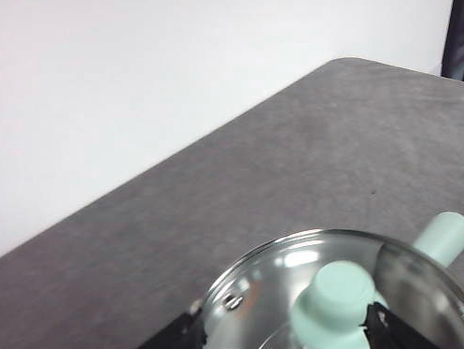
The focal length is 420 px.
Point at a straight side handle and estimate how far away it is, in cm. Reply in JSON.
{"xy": [443, 239], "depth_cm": 31.2}
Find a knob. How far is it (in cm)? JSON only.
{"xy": [339, 309], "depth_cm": 19.4}
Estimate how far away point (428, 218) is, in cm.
50.2
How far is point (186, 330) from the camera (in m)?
0.104
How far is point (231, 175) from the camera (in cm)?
58.3
